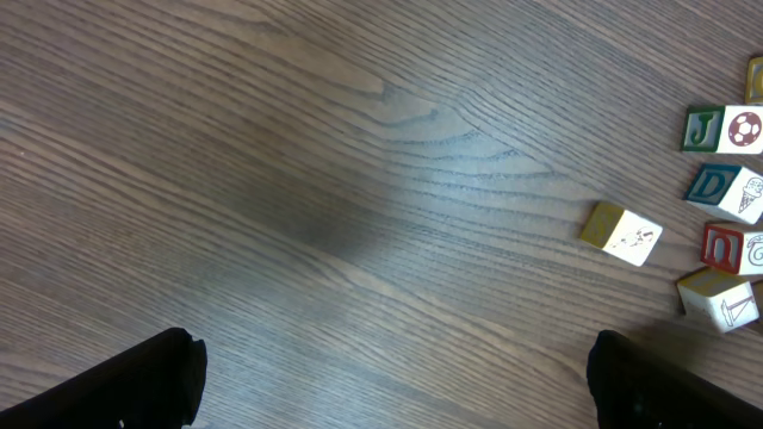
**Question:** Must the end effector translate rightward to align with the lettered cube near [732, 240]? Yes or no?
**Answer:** Yes.

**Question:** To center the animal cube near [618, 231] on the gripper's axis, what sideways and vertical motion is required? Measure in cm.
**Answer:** Right 15 cm, then down 5 cm.

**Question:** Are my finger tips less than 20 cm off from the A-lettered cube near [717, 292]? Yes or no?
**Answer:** No.

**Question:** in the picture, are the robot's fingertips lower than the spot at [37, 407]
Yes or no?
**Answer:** No.

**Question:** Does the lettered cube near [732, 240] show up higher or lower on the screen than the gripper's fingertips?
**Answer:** Higher.

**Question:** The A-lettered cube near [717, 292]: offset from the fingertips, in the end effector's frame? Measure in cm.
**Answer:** Right 23 cm, then down 9 cm, then forward 14 cm.

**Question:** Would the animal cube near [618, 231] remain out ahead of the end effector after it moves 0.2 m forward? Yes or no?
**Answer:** No.

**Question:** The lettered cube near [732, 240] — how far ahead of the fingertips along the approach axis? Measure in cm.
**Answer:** 16 cm.

